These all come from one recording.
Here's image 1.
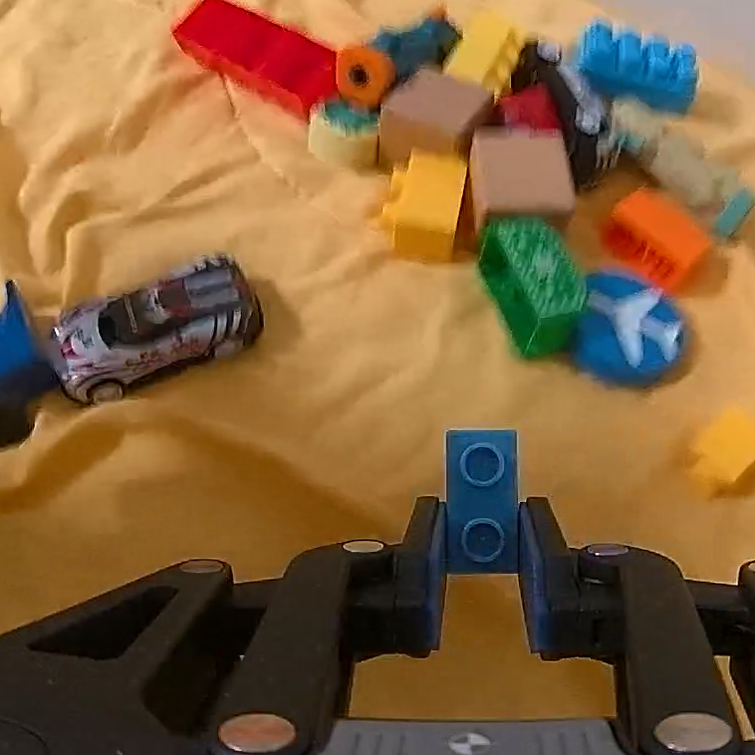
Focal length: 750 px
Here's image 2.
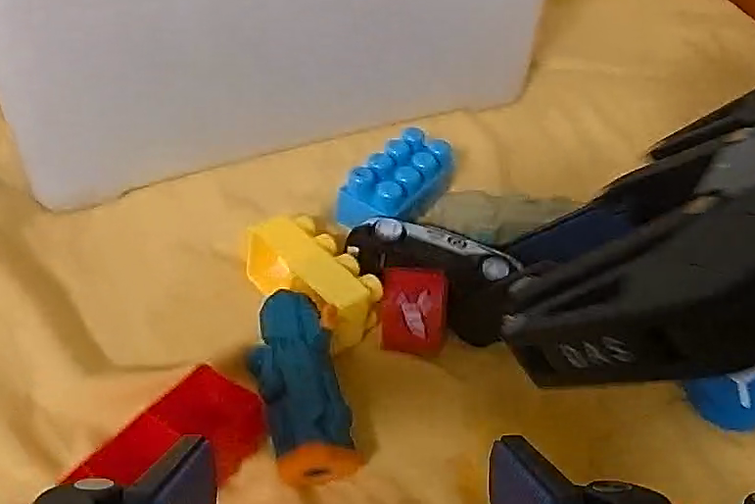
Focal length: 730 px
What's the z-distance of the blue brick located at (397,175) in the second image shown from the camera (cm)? 26.8 centimetres
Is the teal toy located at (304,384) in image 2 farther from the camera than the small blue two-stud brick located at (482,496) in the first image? yes
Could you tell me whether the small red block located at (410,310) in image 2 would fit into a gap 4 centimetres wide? yes
